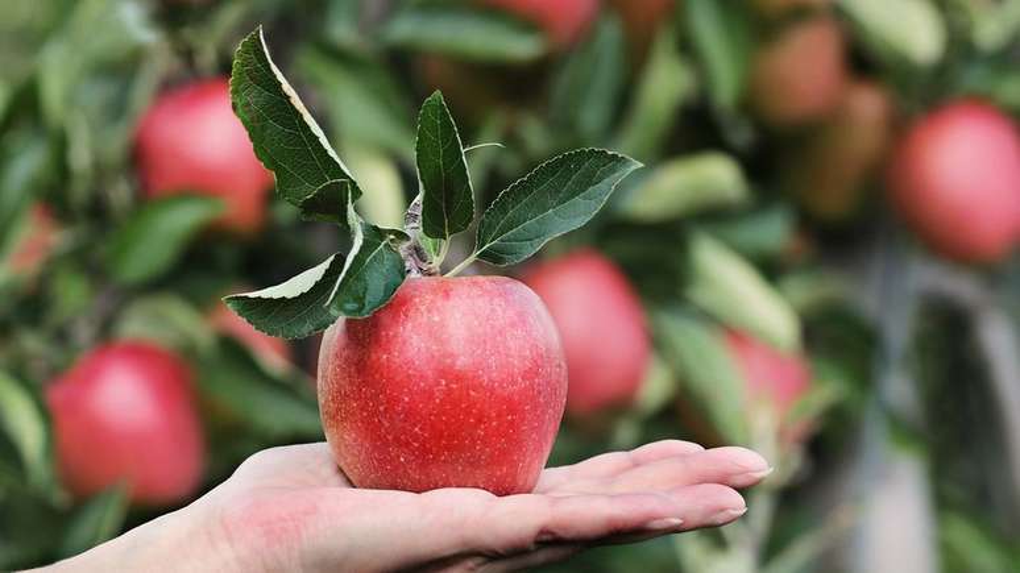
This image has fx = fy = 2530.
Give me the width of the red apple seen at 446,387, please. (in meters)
0.076
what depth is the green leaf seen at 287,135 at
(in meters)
0.749
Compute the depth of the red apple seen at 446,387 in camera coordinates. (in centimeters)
77.5
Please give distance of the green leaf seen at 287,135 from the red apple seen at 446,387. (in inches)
3.6
